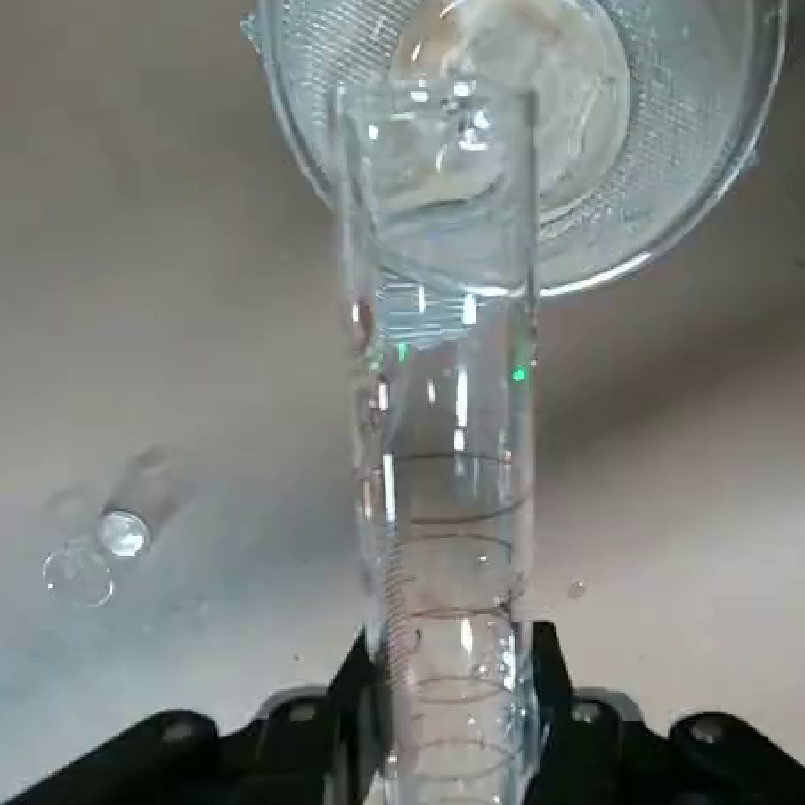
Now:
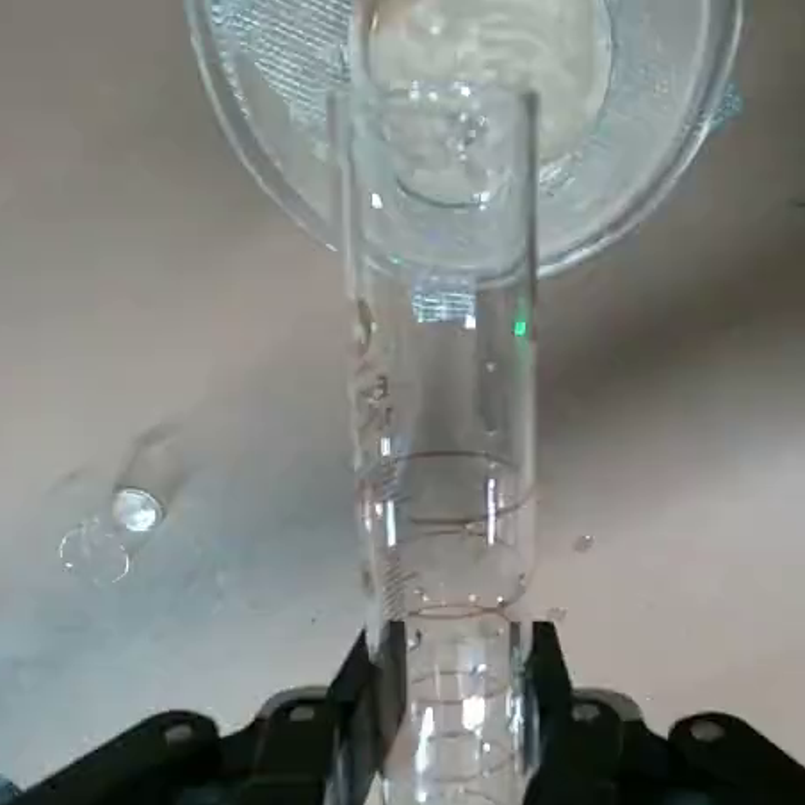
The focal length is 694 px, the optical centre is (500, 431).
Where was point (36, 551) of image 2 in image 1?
[18, 570]
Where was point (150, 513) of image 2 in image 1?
[138, 538]
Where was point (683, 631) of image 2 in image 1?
[672, 685]
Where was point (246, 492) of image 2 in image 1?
[239, 521]
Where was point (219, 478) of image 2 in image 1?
[213, 505]
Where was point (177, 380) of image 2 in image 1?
[178, 404]
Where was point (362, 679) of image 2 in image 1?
on the gripper
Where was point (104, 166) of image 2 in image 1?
[125, 190]
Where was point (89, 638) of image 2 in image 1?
[64, 664]
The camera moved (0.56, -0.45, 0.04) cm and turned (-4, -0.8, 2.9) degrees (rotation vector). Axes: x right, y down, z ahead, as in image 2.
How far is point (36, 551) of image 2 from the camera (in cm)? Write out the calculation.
Same point in image 1: (18, 570)
Lens distortion: small
Without the rotation = (18, 570) rotated by (4, 0.8, -2.9) degrees = (44, 542)
Shift in y = 542 - 551 = -9 px, too small to triangulate
Depth ≈ 44.8 cm
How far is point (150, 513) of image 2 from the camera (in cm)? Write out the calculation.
Same point in image 1: (138, 538)
Lens distortion: small
Without the rotation = (138, 538) rotated by (4, 0.8, -2.9) degrees = (158, 506)
Shift in x = 158 - 150 = 8 px, too small to triangulate
Depth ≈ 43.7 cm
